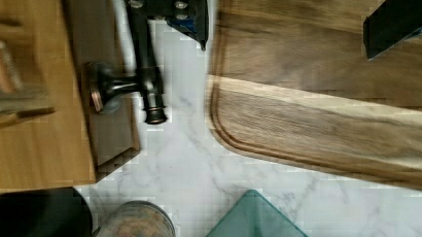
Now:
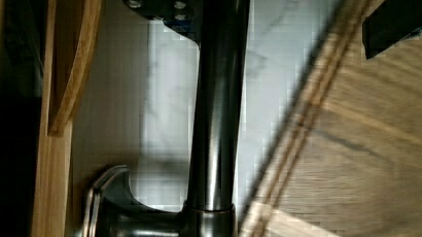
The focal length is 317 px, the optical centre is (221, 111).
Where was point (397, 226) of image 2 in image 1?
[290, 69]
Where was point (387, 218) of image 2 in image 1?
[283, 67]
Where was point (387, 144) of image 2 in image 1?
[272, 25]
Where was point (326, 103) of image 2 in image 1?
[232, 10]
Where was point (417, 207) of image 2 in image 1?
[298, 56]
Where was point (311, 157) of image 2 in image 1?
[232, 43]
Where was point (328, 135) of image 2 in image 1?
[239, 28]
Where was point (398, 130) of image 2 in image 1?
[277, 15]
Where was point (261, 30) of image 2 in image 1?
out of view
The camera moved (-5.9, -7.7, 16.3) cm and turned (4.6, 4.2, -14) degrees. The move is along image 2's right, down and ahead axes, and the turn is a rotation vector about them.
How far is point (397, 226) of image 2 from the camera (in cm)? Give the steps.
Match in image 1: (290, 69)
Lens distortion: small
Corrected for the turn = (290, 69) rotated by (-4.6, -4.2, 14) degrees = (271, 110)
Parallax in x = 271 − 397 = -126 px
Pixels from centre = 271 − 221 = 50 px
Depth = (focal length × move right − pixels from centre × move ahead) ÷ parallax = (317 × (-5.9) − 50 × 16.3) ÷ (-126) = (-1870.3 − 815) ÷ (-126) = -2685.3 ÷ (-126) = 21.3 cm
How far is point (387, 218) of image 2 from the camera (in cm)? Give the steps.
Match in image 1: (283, 67)
Lens distortion: small
Corrected for the turn = (283, 67) rotated by (-4.6, -4.2, 14) degrees = (265, 106)
Parallax in x = 265 − 387 = -122 px
Pixels from centre = 265 − 221 = 44 px
Depth = (focal length × move right − pixels from centre × move ahead) ÷ parallax = (317 × (-5.9) − 44 × 16.3) ÷ (-122) = (-1870.3 − 717.2) ÷ (-122) = -2587.5 ÷ (-122) = 21.2 cm
